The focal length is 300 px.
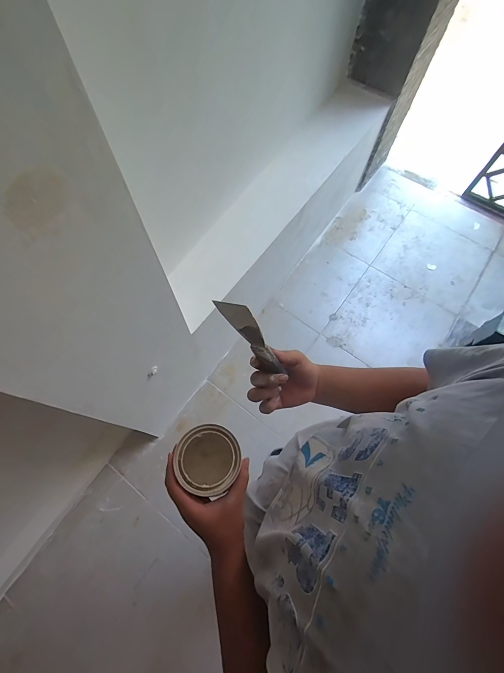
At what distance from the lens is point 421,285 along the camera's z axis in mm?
1814

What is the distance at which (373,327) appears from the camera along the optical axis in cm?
172.1

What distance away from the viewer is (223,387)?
1667 millimetres

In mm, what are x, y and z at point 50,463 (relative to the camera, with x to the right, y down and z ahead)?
(-920, 580, 1385)

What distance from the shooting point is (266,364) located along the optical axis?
1.448 feet

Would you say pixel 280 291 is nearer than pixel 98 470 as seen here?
No

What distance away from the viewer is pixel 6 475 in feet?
4.391

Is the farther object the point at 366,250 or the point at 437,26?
the point at 366,250

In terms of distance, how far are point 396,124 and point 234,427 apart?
2035 mm

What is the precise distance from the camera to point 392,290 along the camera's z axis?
1.822m

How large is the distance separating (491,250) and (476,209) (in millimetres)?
300

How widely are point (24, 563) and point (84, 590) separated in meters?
0.286

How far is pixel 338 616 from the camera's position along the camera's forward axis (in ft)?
0.676

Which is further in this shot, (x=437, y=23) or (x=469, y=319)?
(x=469, y=319)

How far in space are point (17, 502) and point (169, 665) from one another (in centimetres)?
92.6

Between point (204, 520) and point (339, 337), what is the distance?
143.3 cm

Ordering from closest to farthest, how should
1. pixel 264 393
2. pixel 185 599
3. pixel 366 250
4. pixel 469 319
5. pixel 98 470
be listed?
pixel 264 393, pixel 185 599, pixel 98 470, pixel 469 319, pixel 366 250

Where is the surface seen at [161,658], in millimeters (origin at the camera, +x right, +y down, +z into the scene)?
(-366, 1294, 1224)

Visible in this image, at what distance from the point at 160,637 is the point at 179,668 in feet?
0.421

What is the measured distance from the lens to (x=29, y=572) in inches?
51.62

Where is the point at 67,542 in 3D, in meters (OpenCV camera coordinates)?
(-0.827, 0.922, 1.365)

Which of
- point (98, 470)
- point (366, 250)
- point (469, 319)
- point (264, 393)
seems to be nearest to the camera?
point (264, 393)

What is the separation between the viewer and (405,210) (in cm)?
205.0
